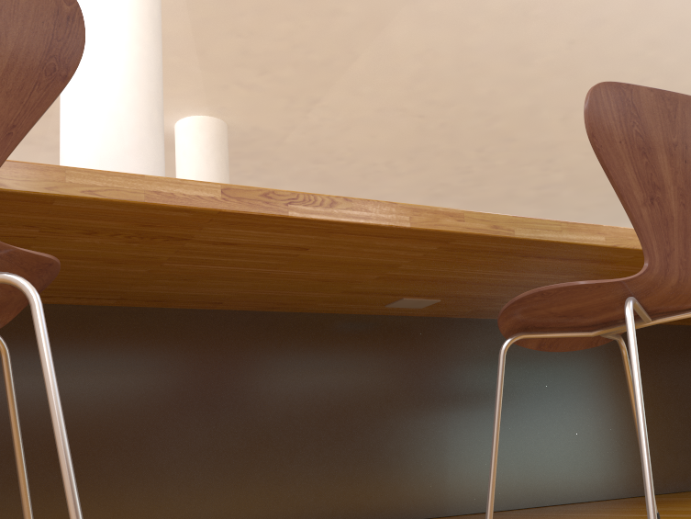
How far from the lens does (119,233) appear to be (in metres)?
1.39

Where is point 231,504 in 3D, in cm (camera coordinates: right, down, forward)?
(-27, 59, 193)

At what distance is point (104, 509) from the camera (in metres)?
1.79

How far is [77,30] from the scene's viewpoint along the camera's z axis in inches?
36.2

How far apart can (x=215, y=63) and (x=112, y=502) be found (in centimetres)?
446

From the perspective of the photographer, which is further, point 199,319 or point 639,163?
point 199,319

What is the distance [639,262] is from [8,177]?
1.36 meters

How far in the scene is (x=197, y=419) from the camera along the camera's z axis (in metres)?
1.95

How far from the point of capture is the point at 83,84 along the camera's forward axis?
3318 mm

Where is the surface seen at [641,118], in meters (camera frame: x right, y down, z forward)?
(0.46, -0.22, 1.27)

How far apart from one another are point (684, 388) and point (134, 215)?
2157mm

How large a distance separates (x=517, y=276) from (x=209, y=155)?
4.83 m

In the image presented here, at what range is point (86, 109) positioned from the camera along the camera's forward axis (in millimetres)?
3283

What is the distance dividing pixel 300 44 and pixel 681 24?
8.64 feet

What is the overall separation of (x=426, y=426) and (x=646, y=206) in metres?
1.15

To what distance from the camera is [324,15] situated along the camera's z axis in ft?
17.7

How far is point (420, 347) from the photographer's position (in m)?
2.31

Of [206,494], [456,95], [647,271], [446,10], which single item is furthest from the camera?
[456,95]

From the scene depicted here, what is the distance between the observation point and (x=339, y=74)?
242 inches

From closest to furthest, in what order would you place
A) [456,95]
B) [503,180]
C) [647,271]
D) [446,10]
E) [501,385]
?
1. [647,271]
2. [501,385]
3. [446,10]
4. [456,95]
5. [503,180]

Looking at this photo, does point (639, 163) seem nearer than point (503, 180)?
Yes

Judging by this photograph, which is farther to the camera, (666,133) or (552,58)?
(552,58)

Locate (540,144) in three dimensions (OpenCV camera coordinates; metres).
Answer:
(1.78, -1.05, 7.53)
